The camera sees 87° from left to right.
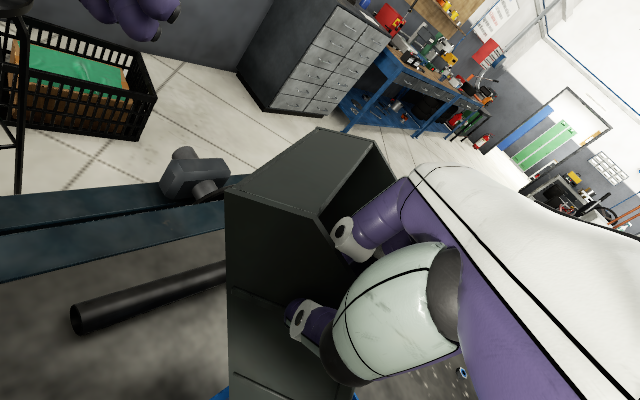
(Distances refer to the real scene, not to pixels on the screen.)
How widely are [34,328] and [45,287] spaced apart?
3.8 cm

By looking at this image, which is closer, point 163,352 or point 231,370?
point 231,370

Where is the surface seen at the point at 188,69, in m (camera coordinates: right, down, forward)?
(-0.975, -0.967, 2.519)

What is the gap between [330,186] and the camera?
171 mm

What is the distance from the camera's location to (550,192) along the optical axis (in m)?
5.291

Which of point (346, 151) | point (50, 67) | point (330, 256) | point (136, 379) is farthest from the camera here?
point (50, 67)

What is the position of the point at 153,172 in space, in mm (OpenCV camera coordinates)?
(-838, -138, 1711)

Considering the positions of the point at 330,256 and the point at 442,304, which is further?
the point at 330,256

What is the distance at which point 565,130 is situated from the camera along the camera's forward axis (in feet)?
32.960

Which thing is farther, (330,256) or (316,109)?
(316,109)

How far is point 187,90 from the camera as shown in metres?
2.342

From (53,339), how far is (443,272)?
0.349 meters

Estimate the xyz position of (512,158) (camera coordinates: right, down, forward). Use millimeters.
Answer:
(6187, -1334, 10924)

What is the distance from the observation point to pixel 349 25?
8.184ft

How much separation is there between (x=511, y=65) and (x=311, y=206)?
9319 mm

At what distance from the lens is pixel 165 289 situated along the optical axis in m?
0.349

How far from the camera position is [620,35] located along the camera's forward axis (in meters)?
6.679

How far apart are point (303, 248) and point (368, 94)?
4652 mm

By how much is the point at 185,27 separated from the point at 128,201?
87.18 inches

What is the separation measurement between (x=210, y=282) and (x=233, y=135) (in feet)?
6.815

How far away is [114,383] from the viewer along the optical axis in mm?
298

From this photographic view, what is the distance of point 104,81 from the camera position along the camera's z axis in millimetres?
1602

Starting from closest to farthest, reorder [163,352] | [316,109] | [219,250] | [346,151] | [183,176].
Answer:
1. [346,151]
2. [163,352]
3. [219,250]
4. [183,176]
5. [316,109]
